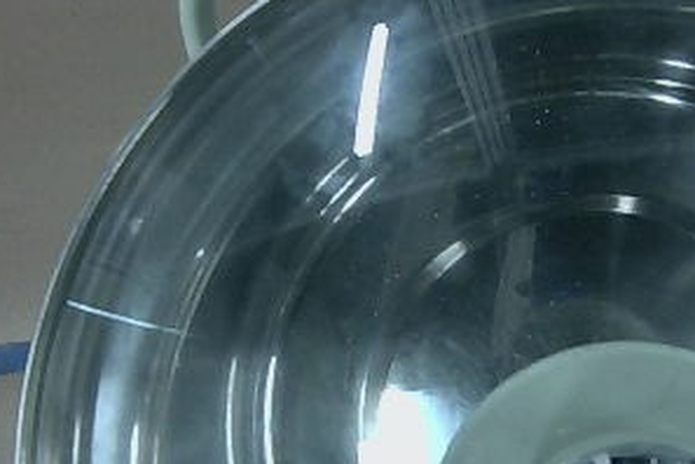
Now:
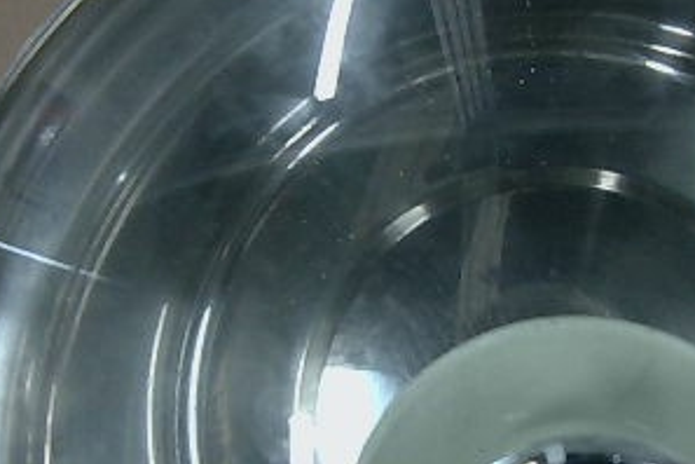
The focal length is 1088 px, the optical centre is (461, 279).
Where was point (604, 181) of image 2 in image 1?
[622, 205]
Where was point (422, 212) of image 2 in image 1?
[459, 248]
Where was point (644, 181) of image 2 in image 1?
[658, 201]
